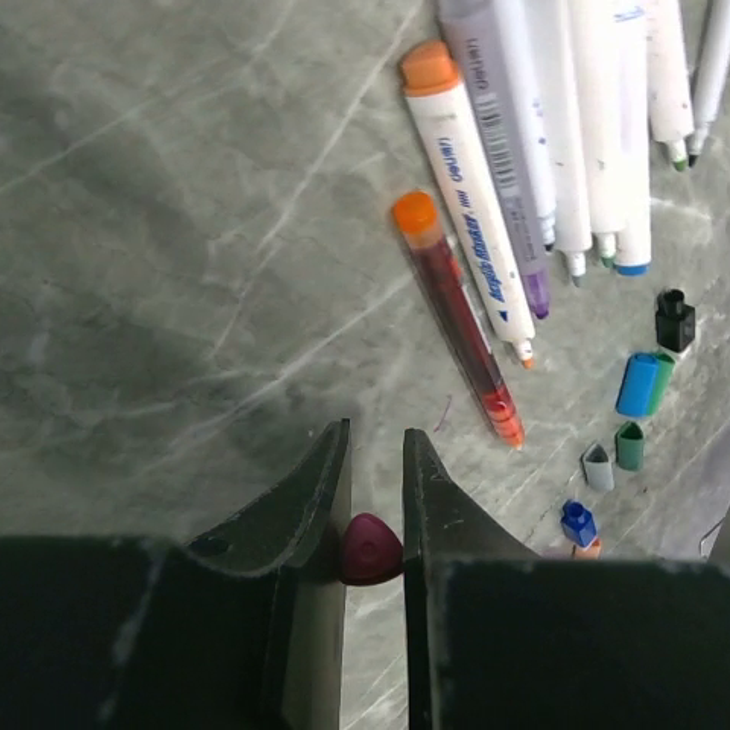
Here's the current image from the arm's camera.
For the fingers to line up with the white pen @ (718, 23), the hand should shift 10.5 cm to the right.
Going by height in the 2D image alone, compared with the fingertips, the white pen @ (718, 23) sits higher.
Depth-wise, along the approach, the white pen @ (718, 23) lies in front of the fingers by 12.8 cm.
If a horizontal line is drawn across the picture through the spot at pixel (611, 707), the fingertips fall above it.
